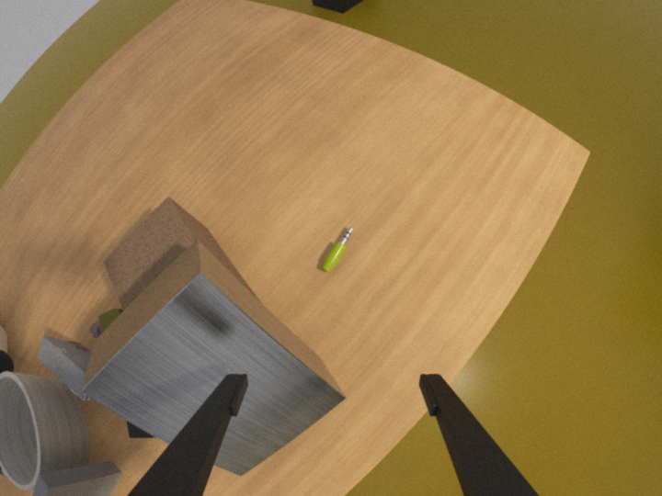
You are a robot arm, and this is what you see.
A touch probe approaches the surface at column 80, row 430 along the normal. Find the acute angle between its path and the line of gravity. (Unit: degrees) 84 deg
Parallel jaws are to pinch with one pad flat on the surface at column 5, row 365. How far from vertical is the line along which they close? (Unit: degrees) 90 deg
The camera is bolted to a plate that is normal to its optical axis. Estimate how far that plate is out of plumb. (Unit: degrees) 68 deg
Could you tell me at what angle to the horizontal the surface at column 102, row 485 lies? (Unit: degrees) 90 deg
